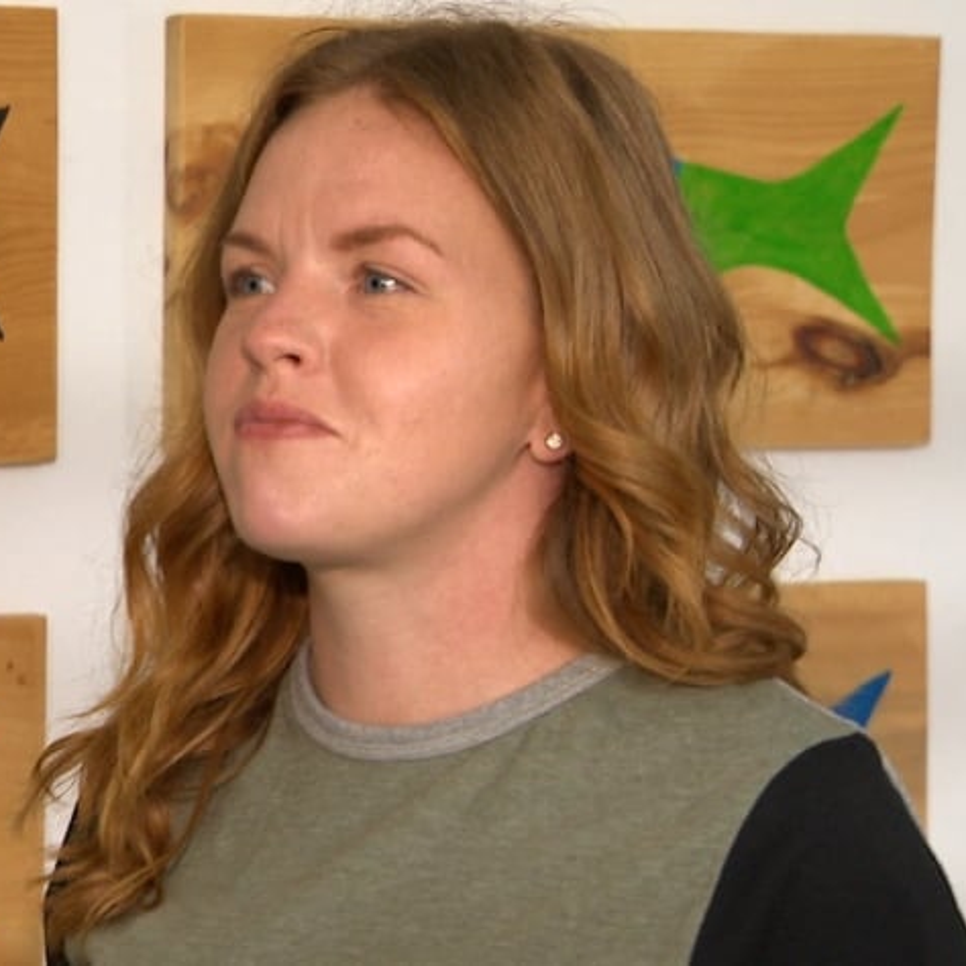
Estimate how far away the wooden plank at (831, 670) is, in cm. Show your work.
Edge pixels: (917, 580), (923, 825)
Actual span ≈ 21.6 cm
Span in pixels = √((923 − 917)² + (825 − 580)²) = 245 px
Focal length ≈ 2540 px
Distance = focal length × actual span / span in pixels = 2540 × 21.6 / 245 = 223.9 cm
